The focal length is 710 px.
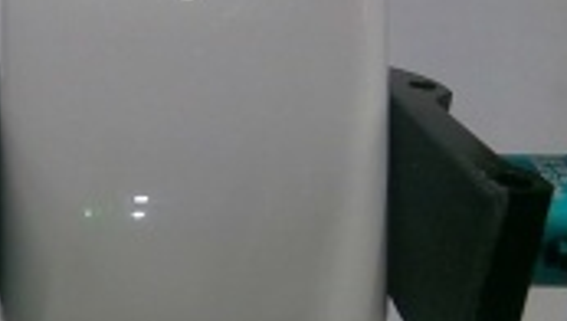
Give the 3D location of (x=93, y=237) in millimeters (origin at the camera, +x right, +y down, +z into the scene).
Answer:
(-23, 10, 85)

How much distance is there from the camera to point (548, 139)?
26.9cm

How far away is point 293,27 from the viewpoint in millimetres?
82

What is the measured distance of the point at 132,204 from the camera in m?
0.085

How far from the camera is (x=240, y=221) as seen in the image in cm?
8.7

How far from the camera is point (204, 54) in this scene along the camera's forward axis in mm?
79

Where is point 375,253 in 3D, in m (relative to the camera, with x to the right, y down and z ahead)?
(0.011, 0.011, 0.094)

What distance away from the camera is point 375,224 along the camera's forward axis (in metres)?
0.093

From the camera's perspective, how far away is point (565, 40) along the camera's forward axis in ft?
0.905

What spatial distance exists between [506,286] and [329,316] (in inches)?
0.94

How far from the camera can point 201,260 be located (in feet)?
0.292

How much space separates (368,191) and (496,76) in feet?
0.639

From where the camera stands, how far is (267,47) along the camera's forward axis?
0.081 metres

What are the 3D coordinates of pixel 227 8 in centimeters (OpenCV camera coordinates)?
(-0.6, -1.7, 8.0)
